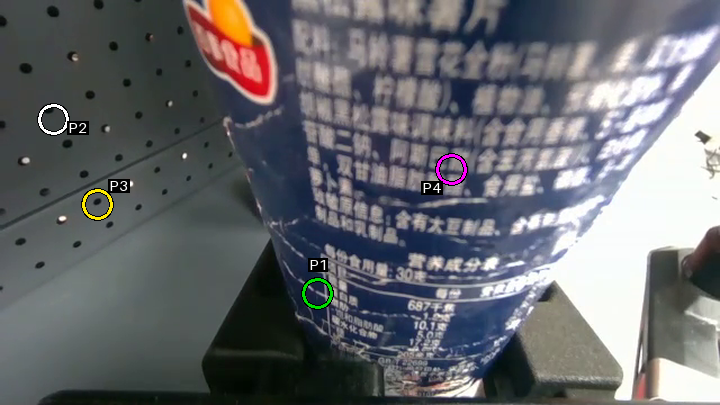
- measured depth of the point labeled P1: 5.8 cm
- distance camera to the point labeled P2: 19.5 cm
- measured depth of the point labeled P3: 23.6 cm
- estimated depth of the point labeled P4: 3.7 cm
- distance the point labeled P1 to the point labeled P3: 24.1 cm
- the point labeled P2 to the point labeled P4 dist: 23.9 cm
